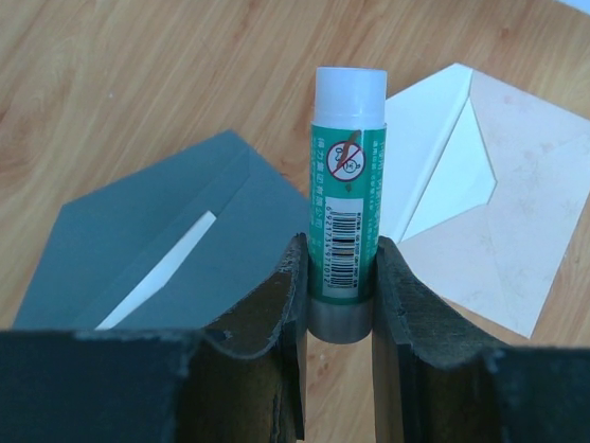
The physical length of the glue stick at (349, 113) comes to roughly 72 millimeters.
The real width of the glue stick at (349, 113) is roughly 17 millimeters.
